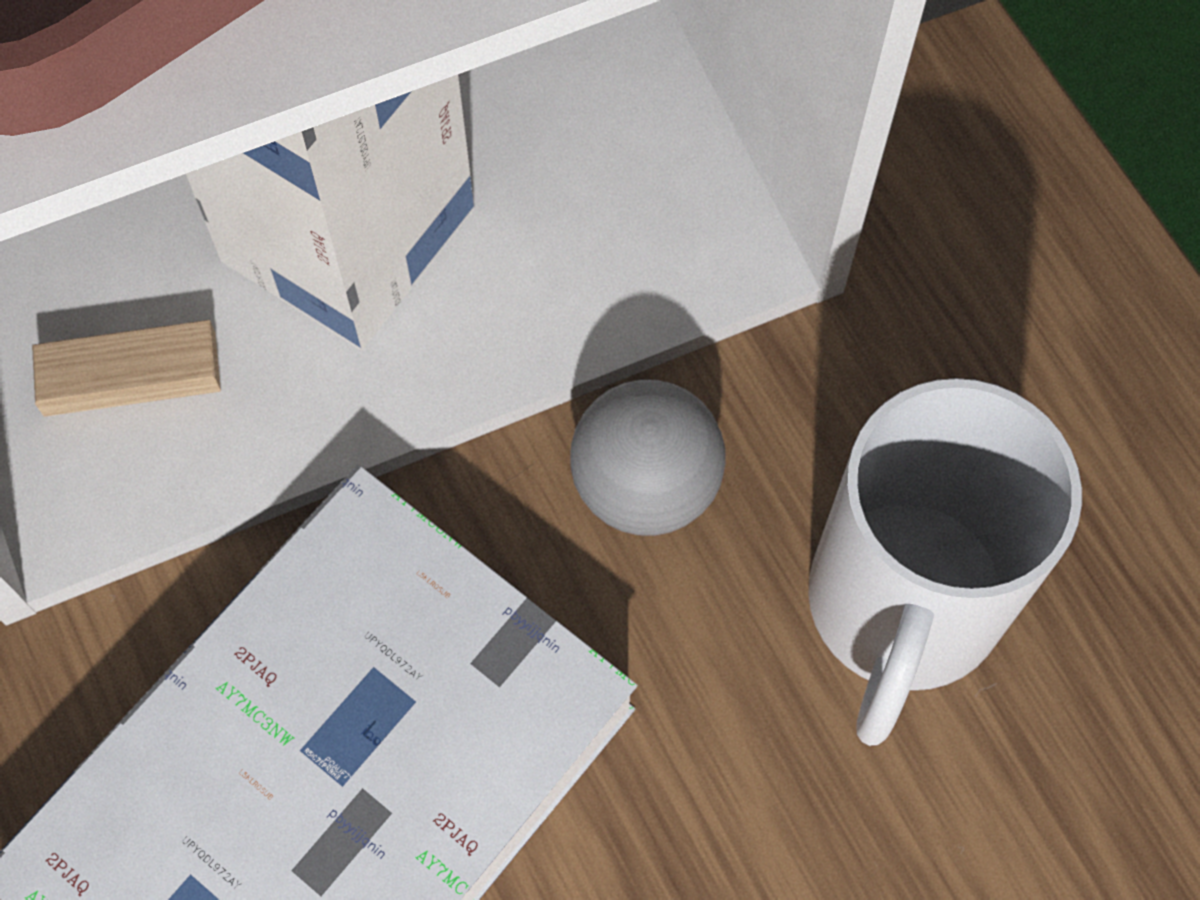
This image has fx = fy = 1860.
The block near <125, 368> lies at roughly 695 millimeters from the camera.
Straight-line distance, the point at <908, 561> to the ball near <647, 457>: 113 millimeters.
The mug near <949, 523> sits 697 millimeters from the camera.
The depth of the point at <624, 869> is 653 millimeters.
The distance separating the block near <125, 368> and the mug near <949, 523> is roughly 314 millimeters.
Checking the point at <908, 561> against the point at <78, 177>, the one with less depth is the point at <78, 177>.
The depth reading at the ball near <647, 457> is 651 millimeters.
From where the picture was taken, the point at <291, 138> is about 574 millimeters away.
